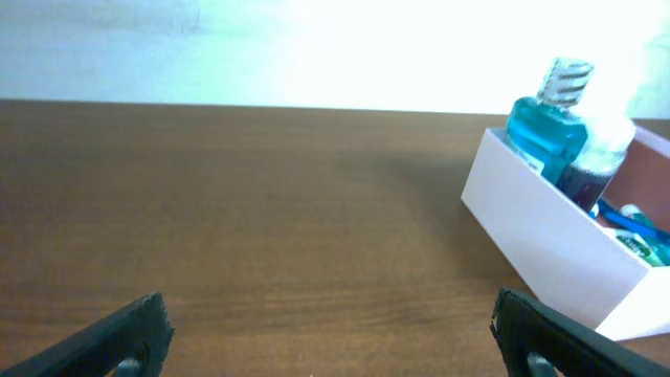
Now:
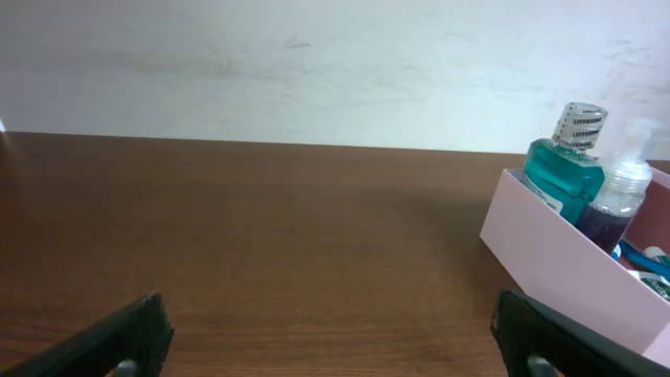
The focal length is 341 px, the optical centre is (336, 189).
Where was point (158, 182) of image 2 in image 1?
[127, 150]
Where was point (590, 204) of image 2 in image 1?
[572, 164]
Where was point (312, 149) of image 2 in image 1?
[291, 111]
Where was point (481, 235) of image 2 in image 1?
[462, 197]
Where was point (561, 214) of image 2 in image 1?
[542, 174]
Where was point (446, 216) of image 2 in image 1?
[428, 178]
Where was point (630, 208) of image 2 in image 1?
[611, 167]
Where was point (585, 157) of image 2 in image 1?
[569, 115]
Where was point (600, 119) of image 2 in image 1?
[586, 74]
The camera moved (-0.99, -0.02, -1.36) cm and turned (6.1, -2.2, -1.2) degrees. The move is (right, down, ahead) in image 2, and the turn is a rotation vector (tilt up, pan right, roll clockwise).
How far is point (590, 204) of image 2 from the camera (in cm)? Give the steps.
Match in image 1: (572, 164)
Lens distortion: small
With the camera's turn undone = (572, 164) rotated by (-6.1, 2.2, 1.2) degrees = (592, 205)
Shift in x = 592 - 590 = 2 px, too small to triangulate
Depth ≈ 29.7 cm
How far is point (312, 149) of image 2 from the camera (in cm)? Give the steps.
Match in image 1: (291, 111)
Lens distortion: small
With the camera's turn undone = (291, 111) rotated by (-6.1, 2.2, 1.2) degrees = (306, 148)
Shift in x = 306 - 312 = -6 px, too small to triangulate
Depth ≈ 60.1 cm
